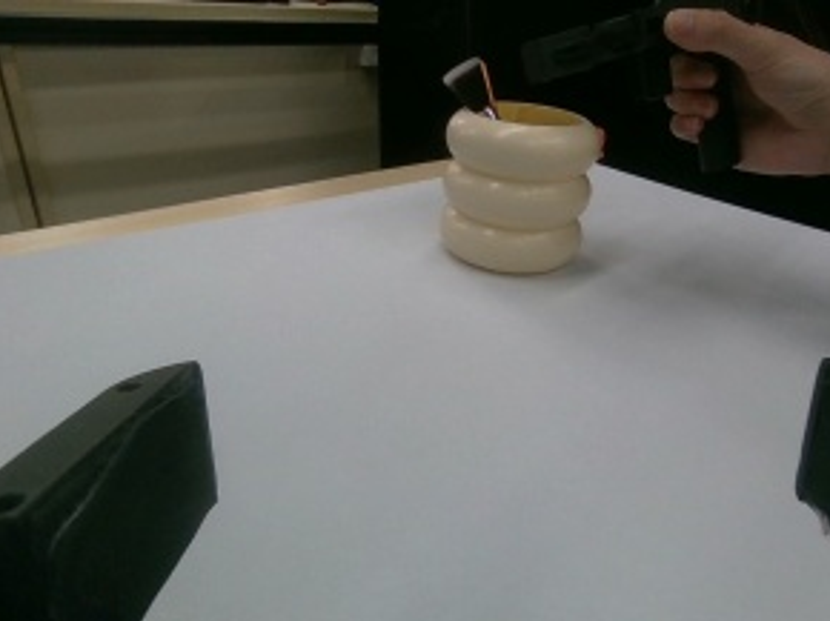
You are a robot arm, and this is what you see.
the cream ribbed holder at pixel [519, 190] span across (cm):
9.7
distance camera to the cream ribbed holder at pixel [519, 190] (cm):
39.4
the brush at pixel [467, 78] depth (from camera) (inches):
16.0
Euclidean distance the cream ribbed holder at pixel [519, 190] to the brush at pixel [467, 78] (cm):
8.4
